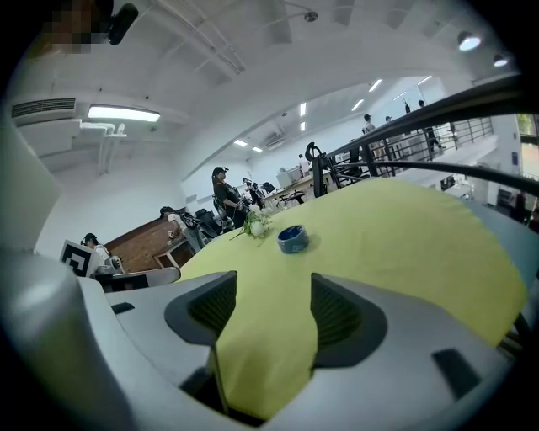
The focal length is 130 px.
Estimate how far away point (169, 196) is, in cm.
271.2
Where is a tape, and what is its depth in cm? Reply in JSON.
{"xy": [292, 240], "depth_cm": 32.7}
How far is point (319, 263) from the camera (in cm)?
25.8
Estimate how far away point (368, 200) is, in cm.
39.9
